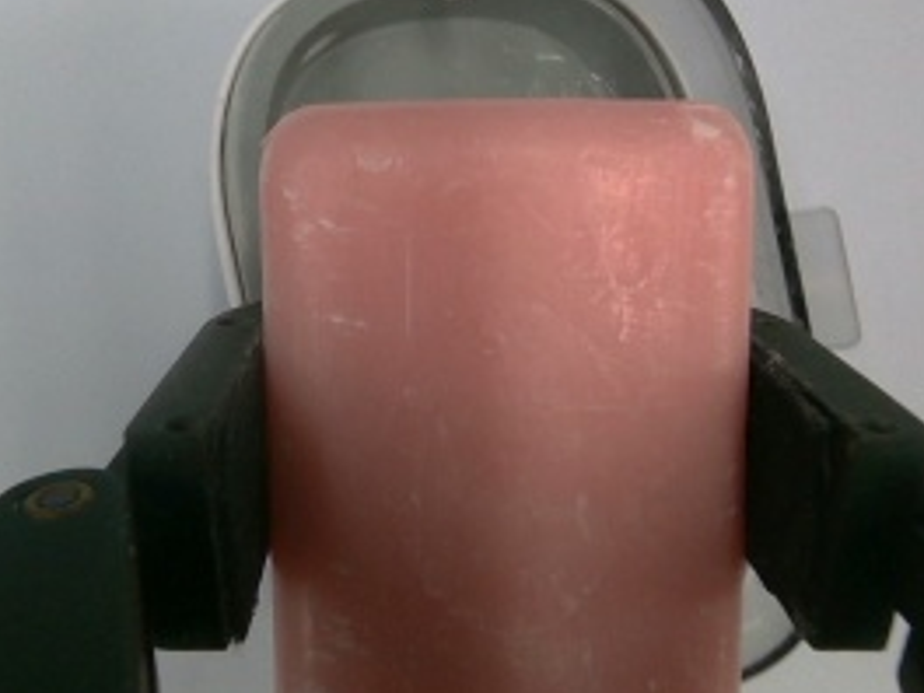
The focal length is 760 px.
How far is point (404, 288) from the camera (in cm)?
7.6
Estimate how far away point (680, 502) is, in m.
0.08
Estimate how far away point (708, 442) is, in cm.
8.0
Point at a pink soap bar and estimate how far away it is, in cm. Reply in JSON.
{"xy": [509, 243], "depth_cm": 7.4}
